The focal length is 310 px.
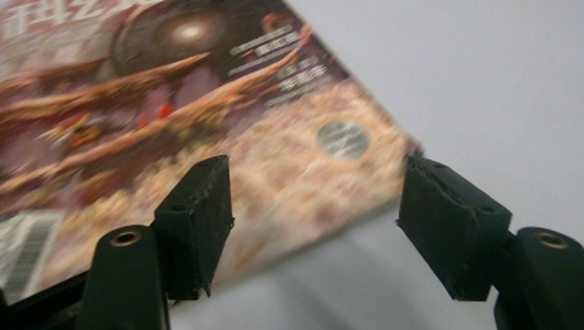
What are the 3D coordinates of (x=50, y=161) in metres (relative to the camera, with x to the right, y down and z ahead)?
(-0.114, -0.002, 0.146)

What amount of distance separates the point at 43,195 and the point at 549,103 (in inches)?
9.95

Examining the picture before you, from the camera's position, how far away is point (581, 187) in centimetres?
13.5

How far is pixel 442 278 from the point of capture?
76 mm

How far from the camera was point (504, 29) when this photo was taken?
0.203m

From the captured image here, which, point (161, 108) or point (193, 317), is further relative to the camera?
point (161, 108)

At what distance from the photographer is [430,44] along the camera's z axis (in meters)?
0.196

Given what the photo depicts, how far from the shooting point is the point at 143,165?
0.461 ft

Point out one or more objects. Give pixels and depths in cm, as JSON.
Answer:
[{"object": "magazine", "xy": [205, 140], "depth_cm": 14.2}]

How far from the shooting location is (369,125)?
0.151 metres

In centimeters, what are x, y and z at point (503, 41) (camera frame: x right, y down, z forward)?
(13.4, -7.8, 19.5)

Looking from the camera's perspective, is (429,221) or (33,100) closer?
(429,221)

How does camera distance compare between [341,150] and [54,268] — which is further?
[341,150]

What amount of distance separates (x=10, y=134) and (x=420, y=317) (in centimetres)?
20.7

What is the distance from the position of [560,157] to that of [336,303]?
0.416 ft

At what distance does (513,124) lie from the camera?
0.514ft

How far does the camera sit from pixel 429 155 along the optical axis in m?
0.147

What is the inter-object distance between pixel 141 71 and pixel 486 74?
0.198 m
